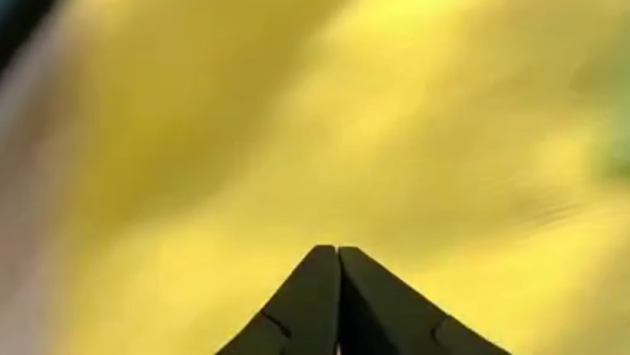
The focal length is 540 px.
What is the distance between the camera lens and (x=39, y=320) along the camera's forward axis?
0.462ft

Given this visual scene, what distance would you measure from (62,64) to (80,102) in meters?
0.024

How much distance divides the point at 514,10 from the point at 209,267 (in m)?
0.111

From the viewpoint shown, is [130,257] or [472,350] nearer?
[472,350]

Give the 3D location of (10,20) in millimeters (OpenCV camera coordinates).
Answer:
(-85, -44, 147)

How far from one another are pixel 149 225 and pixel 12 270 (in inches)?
1.59

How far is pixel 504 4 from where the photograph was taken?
15.5 centimetres

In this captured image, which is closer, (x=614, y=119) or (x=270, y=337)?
(x=270, y=337)

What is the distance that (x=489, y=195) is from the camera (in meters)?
0.147

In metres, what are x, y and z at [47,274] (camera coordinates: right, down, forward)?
(-0.073, 0.026, 0.143)

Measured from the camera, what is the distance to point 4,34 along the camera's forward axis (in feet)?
0.482

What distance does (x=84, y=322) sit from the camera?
0.451ft

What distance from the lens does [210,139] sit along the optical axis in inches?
5.70

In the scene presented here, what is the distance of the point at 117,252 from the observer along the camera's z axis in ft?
0.459

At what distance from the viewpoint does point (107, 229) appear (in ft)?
0.462

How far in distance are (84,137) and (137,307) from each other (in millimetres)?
46

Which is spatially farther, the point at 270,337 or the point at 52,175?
the point at 52,175

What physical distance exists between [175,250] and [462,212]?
0.251ft

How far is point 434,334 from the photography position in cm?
6.9

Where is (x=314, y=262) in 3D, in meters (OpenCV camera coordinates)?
(0.000, 0.015, 0.095)
